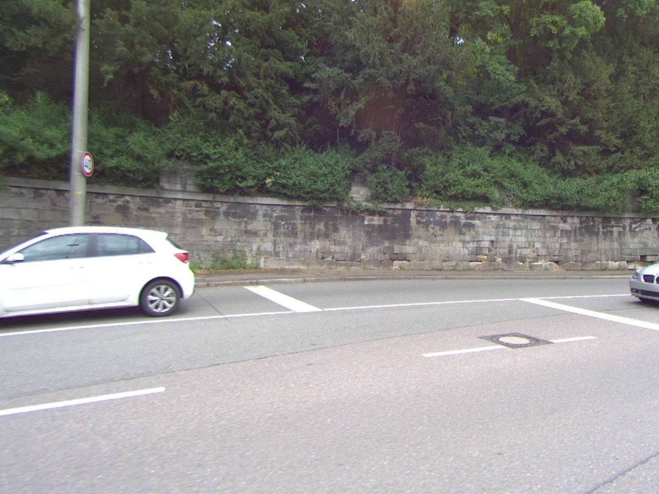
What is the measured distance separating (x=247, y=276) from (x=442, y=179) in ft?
25.2

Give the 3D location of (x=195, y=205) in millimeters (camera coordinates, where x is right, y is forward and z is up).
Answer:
(-3986, 14351, 1198)

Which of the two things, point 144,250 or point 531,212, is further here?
point 531,212

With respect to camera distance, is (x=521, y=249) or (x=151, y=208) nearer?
(x=151, y=208)

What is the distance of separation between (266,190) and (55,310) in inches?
329

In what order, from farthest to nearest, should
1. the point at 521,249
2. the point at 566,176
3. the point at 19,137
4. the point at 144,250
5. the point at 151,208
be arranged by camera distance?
the point at 566,176 > the point at 521,249 > the point at 151,208 > the point at 19,137 > the point at 144,250

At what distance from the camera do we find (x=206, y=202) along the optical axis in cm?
1448

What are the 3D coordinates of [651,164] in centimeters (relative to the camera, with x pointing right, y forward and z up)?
(1298, 1764, 320)

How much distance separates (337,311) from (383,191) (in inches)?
310

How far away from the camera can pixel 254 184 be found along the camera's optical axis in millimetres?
14826

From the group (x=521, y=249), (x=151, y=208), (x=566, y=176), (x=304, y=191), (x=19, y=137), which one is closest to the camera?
(x=19, y=137)

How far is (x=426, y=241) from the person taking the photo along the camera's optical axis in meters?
15.9

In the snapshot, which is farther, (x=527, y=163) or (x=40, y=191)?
(x=527, y=163)

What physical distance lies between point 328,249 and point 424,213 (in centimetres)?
357

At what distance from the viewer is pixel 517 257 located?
1654 cm

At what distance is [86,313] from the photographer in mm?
8258

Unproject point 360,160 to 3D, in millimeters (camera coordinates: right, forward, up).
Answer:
(1035, 15181, 2735)

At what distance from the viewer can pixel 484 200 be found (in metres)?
16.3

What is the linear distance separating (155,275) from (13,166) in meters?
6.83

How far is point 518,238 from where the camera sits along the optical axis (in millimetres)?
16555

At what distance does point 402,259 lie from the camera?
15752mm

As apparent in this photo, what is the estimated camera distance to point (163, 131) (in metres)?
13.8

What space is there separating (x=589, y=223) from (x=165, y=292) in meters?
15.8
